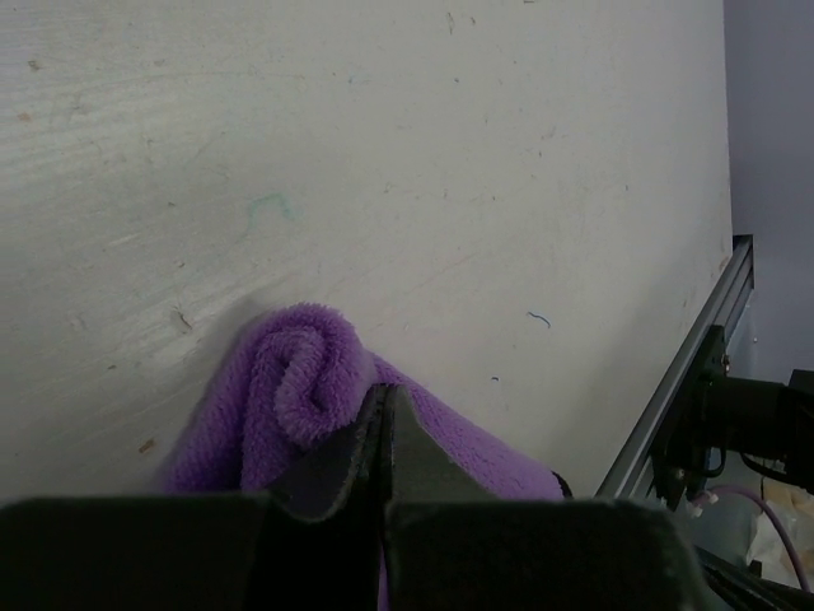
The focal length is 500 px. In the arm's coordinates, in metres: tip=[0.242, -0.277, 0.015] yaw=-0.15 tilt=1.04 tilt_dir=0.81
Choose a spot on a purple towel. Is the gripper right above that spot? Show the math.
Purple towel: at (295, 381)
Where the gripper would land: (360, 384)
Error right in the image ≈ -0.033 m
Error up in the image ≈ 0.008 m
Image right, in the arm's axes = (cos(yaw), sin(yaw)) = (cos(-0.15), sin(-0.15)) = (0.989, -0.149)
Image up, in the arm's axes = (-sin(yaw), cos(yaw)) = (0.149, 0.989)
Move = error right * image right + error up * image up = -0.033 * (0.989, -0.149) + 0.008 * (0.149, 0.989) = (-0.031, 0.013) m
New position = tip + move = (0.242, -0.277) + (-0.031, 0.013) = (0.211, -0.264) m
Length of the move = sqrt((-0.031)^2 + 0.013^2) = 0.034 m
Lined up (within 0.02 m)? 0.034 >= 0.02, so no
